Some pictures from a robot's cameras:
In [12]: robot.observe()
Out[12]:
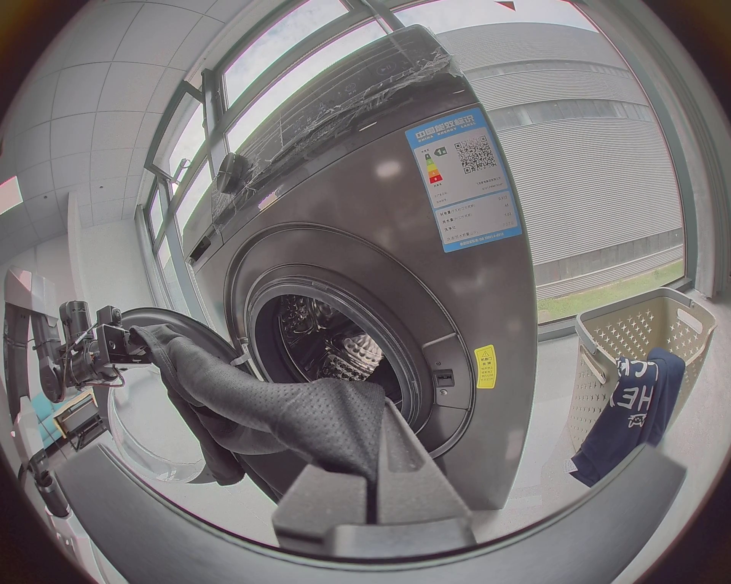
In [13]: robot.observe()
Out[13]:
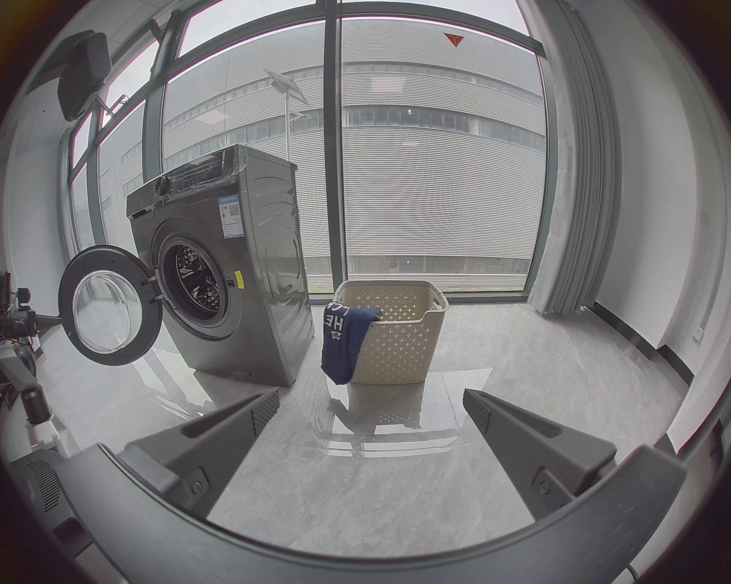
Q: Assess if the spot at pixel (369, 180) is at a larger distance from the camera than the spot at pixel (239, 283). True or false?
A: true
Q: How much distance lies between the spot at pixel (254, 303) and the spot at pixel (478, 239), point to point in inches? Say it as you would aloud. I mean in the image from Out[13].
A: fifty-three inches
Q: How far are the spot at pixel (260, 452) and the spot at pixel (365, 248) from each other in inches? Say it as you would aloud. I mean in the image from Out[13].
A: forty-five inches
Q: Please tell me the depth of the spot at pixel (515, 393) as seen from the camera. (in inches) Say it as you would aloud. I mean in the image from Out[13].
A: twenty-five inches
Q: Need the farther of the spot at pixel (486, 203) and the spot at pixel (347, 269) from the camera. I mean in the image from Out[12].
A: the spot at pixel (347, 269)
